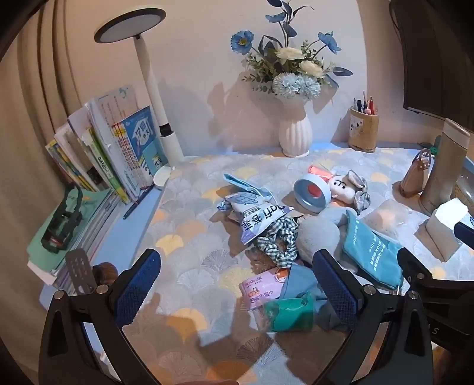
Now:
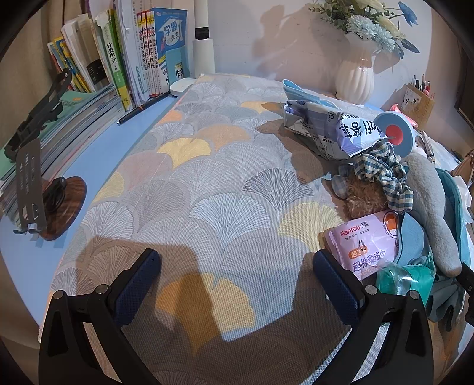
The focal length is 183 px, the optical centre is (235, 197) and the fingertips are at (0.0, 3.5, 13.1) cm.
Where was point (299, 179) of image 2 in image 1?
[230, 254]
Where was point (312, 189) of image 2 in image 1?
[237, 259]
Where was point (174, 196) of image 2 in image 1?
[169, 273]
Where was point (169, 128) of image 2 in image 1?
[158, 227]
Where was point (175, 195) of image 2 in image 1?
[169, 272]
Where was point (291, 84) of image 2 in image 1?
[229, 178]
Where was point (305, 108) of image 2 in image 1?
[231, 207]
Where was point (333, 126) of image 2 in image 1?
[241, 221]
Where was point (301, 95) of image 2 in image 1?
[236, 185]
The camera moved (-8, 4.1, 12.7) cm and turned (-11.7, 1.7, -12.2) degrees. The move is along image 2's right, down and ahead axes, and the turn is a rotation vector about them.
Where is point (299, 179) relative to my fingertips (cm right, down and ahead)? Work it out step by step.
In image 1: (230, 254)
Lens distortion: small
Corrected for the turn = (230, 254) rotated by (11.7, -1.7, 12.2) degrees = (217, 212)
Disparity in x = 217 - 299 = -82 px
Pixels from centre = 217 - 235 = -18 px
Depth = (focal length * move right - pixels from centre * move ahead) / disparity = (183 * (-8) - (-18) * 12.7) / (-82) = (-1464 - (-228.6)) / (-82) = -1235.4 / (-82) = 15.1 cm
Right of the camera: about 5.5 cm
Down from the camera: about -1.5 cm
Offset = (right, down, depth) - fingertips = (5.5, -1.5, 15.1) - (0.0, 3.5, 13.1) = (5.5, -5.0, 2.0) cm
Would the fingertips close on that exact spot? no
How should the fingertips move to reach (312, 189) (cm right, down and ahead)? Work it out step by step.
In image 1: (237, 259)
Lens distortion: small
Corrected for the turn = (237, 259) rotated by (11.7, -1.7, 12.2) degrees = (223, 218)
Disparity in x = 223 - 312 = -89 px
Pixels from centre = 223 - 235 = -12 px
Depth = (focal length * move right - pixels from centre * move ahead) / disparity = (183 * (-8) - (-12) * 12.7) / (-89) = (-1464 - (-152.4)) / (-89) = -1311.6 / (-89) = 14.7 cm
Right of the camera: about 6.6 cm
Down from the camera: about -0.7 cm
Offset = (right, down, depth) - fingertips = (6.6, -0.7, 14.7) - (0.0, 3.5, 13.1) = (6.6, -4.2, 1.6) cm
Would the fingertips close on that exact spot? no
